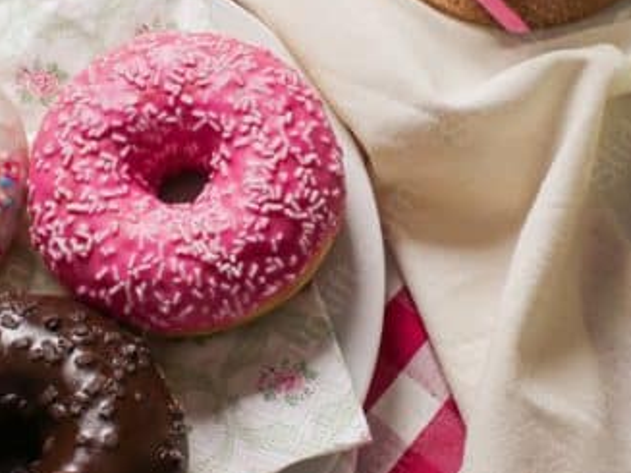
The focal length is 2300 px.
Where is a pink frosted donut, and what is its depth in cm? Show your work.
Position in the image: (164, 149)
Edge pixels: (29, 207), (342, 157)
Apparent size = sqrt((342 - 29)^2 + (207 - 157)^2) = 317 px
Real size: about 8.7 cm
Depth = focal length * real size / apparent size = 2300 * 8.7 / 317 = 63.1 cm
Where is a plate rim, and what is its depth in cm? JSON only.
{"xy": [224, 16], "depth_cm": 67.7}
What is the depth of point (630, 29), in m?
0.666
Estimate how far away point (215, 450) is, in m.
0.622
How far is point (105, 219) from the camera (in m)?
0.623
